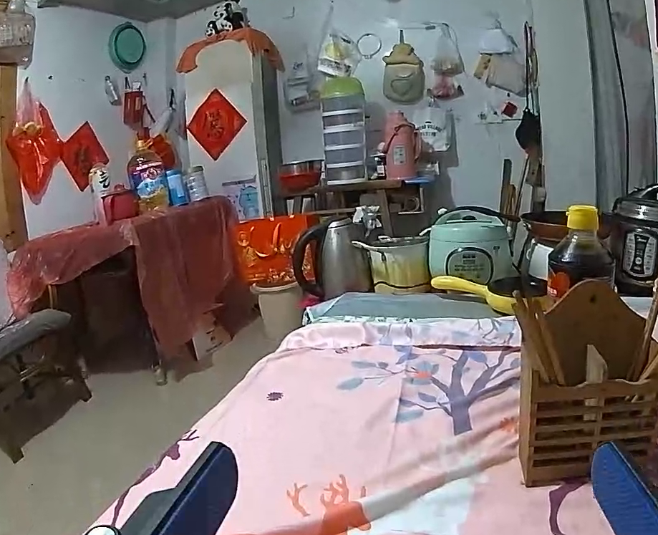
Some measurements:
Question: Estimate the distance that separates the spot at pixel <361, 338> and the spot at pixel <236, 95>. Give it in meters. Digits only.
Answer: 2.16

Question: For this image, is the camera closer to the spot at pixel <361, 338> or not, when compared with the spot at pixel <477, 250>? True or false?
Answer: true

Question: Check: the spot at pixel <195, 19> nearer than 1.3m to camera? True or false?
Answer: false

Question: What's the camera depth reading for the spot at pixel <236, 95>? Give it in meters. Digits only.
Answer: 2.49

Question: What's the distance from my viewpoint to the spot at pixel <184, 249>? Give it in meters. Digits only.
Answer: 1.95

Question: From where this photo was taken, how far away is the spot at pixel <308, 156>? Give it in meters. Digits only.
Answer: 2.78

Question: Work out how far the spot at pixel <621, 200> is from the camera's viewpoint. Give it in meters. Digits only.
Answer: 0.98

